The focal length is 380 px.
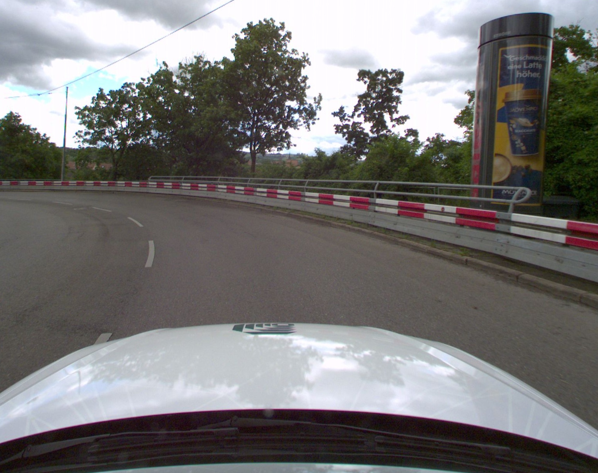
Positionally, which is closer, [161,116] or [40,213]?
[40,213]

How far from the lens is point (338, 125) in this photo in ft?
81.0

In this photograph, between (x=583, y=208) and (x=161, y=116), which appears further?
(x=161, y=116)

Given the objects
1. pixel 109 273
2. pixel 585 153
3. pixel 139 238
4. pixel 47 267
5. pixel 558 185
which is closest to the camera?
pixel 109 273

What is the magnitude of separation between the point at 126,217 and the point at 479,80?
513 inches

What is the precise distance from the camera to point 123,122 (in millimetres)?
28787

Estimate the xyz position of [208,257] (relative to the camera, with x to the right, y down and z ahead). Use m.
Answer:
(-1.77, 0.40, 7.24)

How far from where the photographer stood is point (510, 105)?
27.9 feet

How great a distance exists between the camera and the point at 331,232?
9.97 m

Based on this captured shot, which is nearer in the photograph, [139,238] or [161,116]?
[139,238]

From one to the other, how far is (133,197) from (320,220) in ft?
55.5

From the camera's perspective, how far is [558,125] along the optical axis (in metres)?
12.5

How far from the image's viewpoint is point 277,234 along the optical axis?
988cm

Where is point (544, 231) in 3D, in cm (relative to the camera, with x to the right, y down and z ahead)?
(346, -11, 587)

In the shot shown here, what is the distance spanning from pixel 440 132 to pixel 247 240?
2223 cm

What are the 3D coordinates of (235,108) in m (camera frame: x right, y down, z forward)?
(-4.52, -8.75, 25.01)

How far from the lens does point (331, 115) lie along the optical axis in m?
24.7

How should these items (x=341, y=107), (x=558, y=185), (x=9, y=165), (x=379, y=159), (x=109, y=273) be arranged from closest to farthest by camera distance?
(x=109, y=273) < (x=558, y=185) < (x=379, y=159) < (x=341, y=107) < (x=9, y=165)

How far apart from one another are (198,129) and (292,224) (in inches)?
680

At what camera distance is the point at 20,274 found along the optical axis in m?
6.19

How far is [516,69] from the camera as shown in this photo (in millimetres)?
8337

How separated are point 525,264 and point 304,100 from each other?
1768 cm

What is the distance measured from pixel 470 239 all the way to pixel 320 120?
19.5 m
